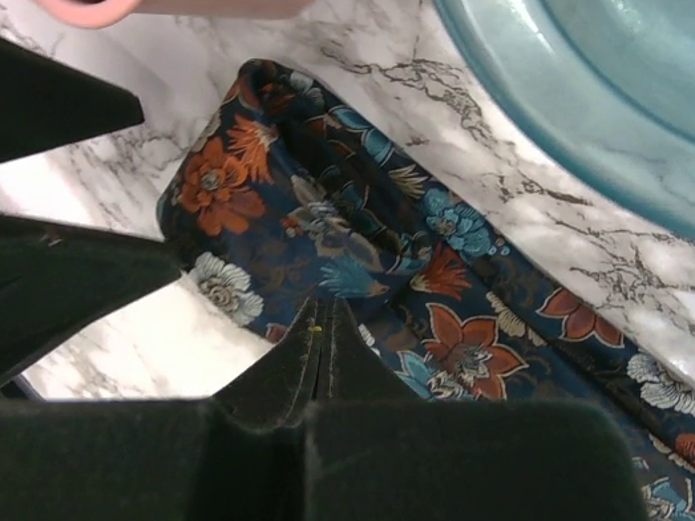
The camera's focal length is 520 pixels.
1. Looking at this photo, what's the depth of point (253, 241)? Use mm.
Maybe 161 mm.
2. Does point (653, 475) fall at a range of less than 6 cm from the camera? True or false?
false
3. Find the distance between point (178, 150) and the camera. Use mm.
230 mm, roughly.
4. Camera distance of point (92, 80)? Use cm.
About 18.3 cm.
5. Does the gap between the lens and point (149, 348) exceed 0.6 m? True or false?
false
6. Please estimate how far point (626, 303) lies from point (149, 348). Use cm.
Around 22.7 cm.
